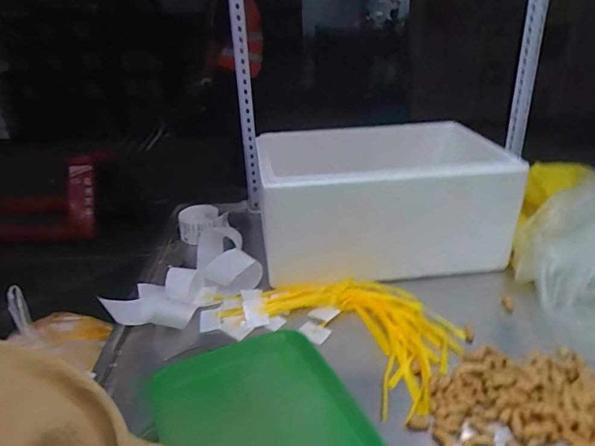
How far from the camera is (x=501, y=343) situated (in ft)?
2.805

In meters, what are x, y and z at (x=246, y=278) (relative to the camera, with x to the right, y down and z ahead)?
(-0.108, 0.116, 0.971)

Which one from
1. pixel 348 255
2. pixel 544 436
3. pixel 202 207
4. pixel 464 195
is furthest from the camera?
pixel 202 207

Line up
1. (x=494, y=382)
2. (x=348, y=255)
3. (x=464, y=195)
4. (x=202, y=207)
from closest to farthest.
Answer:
(x=494, y=382) < (x=464, y=195) < (x=348, y=255) < (x=202, y=207)

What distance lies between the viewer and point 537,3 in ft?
3.689

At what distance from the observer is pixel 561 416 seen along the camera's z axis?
63.4cm

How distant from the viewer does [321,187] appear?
90.4 centimetres

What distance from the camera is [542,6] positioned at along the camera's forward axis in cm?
113.1

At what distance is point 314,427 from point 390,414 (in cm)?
19.3

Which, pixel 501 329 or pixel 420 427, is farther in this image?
pixel 501 329

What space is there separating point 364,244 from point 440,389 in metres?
0.416

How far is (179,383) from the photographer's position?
0.605 m

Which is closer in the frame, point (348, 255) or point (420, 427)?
point (420, 427)

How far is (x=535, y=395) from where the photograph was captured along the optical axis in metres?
0.666

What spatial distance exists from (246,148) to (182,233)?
0.297 metres

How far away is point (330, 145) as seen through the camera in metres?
1.252

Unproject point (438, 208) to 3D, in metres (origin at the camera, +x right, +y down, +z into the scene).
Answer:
(0.303, -0.031, 0.990)

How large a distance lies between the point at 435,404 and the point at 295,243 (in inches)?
18.52

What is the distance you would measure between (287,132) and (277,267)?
1.172ft

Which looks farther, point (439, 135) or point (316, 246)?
point (439, 135)

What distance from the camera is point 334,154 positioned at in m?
1.276

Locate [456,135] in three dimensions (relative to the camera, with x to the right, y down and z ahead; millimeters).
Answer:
(425, -235, 1235)

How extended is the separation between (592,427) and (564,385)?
7.7cm
